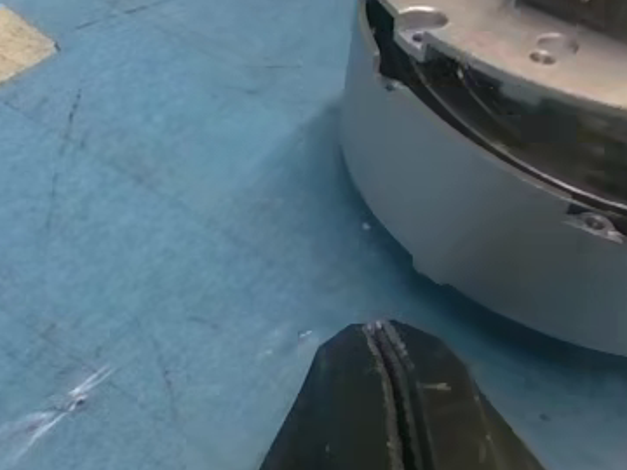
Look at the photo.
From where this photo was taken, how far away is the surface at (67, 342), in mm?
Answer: About 102 millimetres.
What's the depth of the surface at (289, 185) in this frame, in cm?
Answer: About 13.0 centimetres.
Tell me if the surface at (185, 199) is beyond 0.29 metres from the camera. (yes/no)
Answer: No.
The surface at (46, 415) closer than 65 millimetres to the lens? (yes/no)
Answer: No.
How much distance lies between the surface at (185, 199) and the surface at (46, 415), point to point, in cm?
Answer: About 4.7 centimetres.
